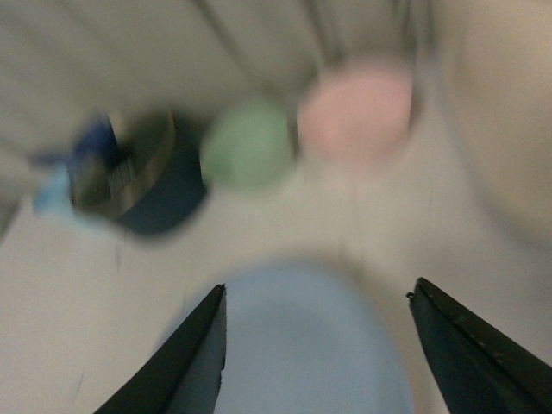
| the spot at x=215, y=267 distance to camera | 35.0 centimetres |
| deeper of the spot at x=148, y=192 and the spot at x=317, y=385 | The spot at x=148, y=192 |
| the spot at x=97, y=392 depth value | 38.0 centimetres |
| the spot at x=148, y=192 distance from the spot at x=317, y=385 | 25.9 centimetres |
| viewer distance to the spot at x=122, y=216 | 38.7 centimetres |
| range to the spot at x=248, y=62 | 39.4 centimetres |
